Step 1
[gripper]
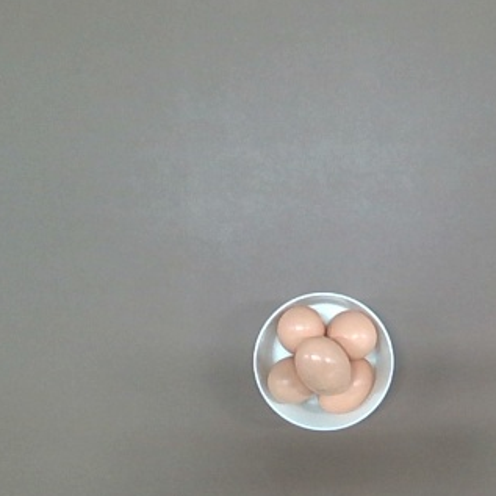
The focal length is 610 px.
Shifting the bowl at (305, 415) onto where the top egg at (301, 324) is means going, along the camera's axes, 0 cm to the left, 8 cm up and 2 cm back.
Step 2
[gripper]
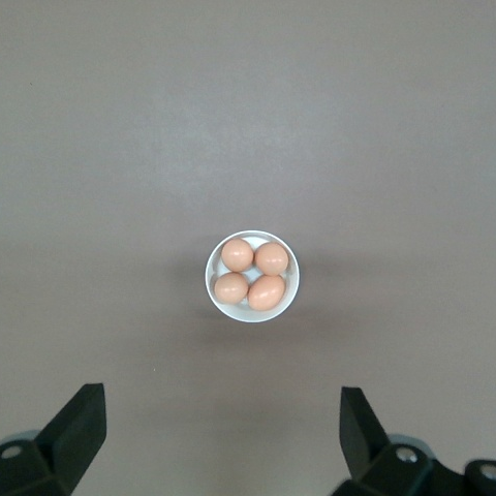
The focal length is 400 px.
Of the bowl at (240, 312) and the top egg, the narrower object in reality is the top egg.
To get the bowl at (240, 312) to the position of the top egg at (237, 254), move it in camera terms 0 cm to the left, 8 cm up and 2 cm back.
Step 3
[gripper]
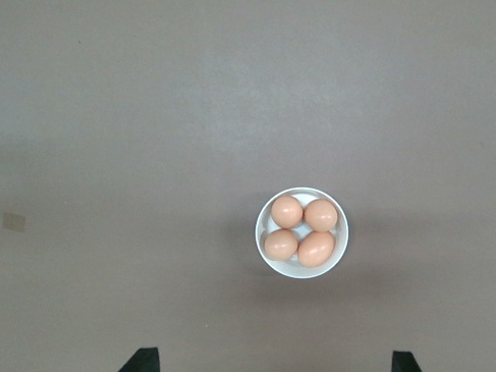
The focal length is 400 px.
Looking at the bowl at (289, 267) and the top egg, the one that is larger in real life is the bowl.
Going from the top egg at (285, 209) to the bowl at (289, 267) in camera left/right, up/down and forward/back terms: 0 cm to the right, 8 cm down and 3 cm forward.
